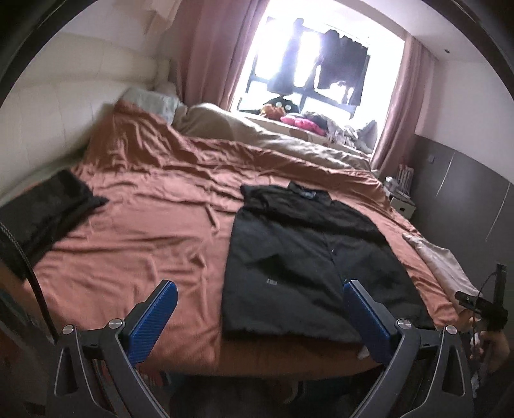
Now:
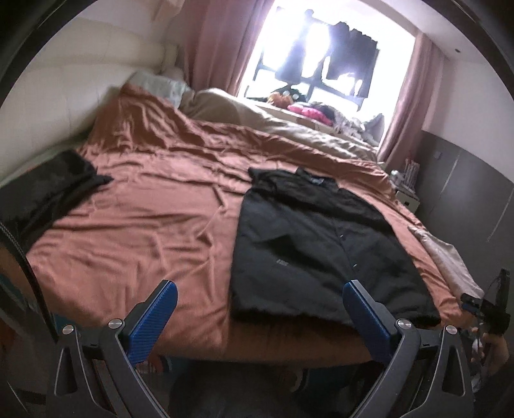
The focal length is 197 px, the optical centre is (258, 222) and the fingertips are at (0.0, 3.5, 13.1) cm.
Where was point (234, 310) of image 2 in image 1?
[224, 330]
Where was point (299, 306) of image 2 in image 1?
[286, 325]
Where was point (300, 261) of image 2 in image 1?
[290, 280]
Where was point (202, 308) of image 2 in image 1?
[195, 328]
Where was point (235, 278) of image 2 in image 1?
[226, 300]
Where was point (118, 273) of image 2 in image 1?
[116, 295]
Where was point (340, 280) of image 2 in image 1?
[329, 297]
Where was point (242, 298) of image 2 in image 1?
[232, 318]
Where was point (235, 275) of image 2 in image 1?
[226, 296]
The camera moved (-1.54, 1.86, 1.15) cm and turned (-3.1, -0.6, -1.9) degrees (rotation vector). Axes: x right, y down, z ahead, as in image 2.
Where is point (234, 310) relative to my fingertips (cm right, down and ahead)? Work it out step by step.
Match in image 1: (224, 330)
Lens distortion: too large to triangulate
Depth by eye ≈ 21.9 cm
Right of the camera ≈ -2.9 cm
Down from the camera ≈ 10.6 cm
From the fingertips = (right, down, depth) - fingertips = (-2.9, 10.6, 21.9) - (0.0, 3.5, 13.1) = (-2.9, 7.1, 8.8) cm
Between the fingers? no
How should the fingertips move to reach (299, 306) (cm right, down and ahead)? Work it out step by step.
Match in image 1: (286, 325)
Lens distortion: noticeable, but triangulation still works here
With the camera's turn undone = (286, 325) rotated by (3.1, 0.6, 1.9) degrees = (284, 313)
Parallax in x = 284 - 299 = -15 px
Pixels from centre = 284 - 258 = 26 px
Depth = (focal length × move right - pixels from centre × move ahead) / parallax = (197 × (-1.54) - 26 × 1.15) / (-15) = (-303.38 - 29.9) / (-15) = -333.28 / (-15) = 22.2 cm
Right of the camera ≈ 5.1 cm
Down from the camera ≈ 10.3 cm
From the fingertips = (right, down, depth) - fingertips = (5.1, 10.3, 22.2) - (0.0, 3.5, 13.1) = (5.1, 6.8, 9.1) cm
Between the fingers? no
